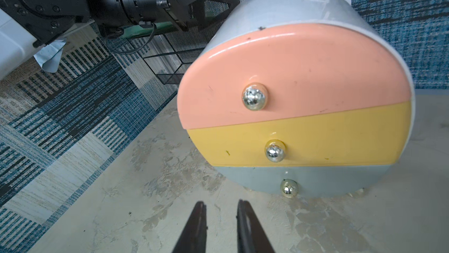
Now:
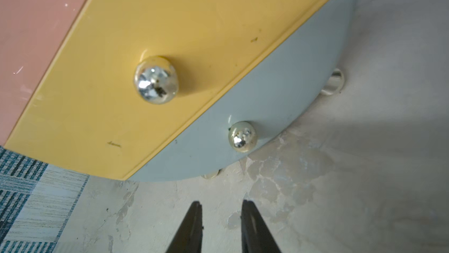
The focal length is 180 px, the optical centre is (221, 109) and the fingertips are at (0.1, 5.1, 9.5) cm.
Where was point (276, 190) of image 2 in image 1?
[321, 251]
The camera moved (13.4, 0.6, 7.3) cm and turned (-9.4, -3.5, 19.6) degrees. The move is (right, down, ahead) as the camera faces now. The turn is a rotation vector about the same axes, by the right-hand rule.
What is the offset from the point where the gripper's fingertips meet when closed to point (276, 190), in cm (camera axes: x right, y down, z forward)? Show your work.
Same point in image 1: (321, 251)
Lens distortion: small
Corrected for the turn = (321, 251) rotated by (9.4, 3.5, -19.6) degrees = (361, 174)
Parallax in x = 361 - 276 = 85 px
Pixels from centre = 361 - 221 = 140 px
Depth = (focal length * move right - pixels from centre * move ahead) / parallax = (180 * 13.4 - 140 * 7.3) / 85 = (2412 - 1022) / 85 = 1390 / 85 = 16.4 cm
Right of the camera ≈ 5.0 cm
Down from the camera ≈ 6.8 cm
Offset = (right, down, depth) - fingertips = (5.0, 6.8, 16.4) - (0.1, 5.1, 9.5) = (4.9, 1.7, 6.9) cm
Is that point where the fingertips would close? no
